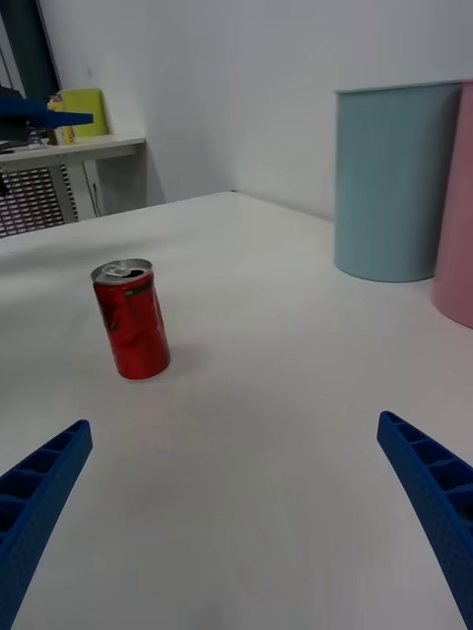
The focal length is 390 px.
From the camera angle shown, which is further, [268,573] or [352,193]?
[352,193]

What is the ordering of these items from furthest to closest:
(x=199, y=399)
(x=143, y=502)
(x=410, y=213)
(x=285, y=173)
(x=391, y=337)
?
1. (x=285, y=173)
2. (x=410, y=213)
3. (x=391, y=337)
4. (x=199, y=399)
5. (x=143, y=502)

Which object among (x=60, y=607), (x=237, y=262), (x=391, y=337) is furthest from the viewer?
(x=237, y=262)

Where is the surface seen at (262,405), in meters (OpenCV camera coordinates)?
(0.025, 0.072, 0.319)

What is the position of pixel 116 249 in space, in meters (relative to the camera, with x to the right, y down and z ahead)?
(-0.212, -0.126, 0.709)

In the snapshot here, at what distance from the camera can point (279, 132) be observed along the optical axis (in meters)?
0.83

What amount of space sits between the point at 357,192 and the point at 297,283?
13.4 cm

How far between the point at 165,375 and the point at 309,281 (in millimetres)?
253

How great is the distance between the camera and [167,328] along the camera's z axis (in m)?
0.44

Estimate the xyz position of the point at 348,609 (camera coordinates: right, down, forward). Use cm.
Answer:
(5.7, 14.3, 18.7)

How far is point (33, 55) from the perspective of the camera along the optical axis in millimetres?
2856

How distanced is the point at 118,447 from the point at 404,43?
0.62 metres

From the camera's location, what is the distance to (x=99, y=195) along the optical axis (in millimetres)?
2900

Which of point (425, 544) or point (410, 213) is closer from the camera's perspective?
point (425, 544)

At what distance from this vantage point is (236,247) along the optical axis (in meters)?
0.67

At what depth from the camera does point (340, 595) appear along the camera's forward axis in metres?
0.19

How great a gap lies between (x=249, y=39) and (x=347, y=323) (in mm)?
733

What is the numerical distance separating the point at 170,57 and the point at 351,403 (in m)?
1.27

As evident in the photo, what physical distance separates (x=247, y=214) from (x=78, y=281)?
40.9 centimetres

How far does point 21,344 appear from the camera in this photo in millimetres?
438

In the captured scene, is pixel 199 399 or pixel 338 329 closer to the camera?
pixel 199 399

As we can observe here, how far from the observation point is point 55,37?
261.3 cm

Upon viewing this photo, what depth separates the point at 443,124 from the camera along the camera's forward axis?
0.40 meters
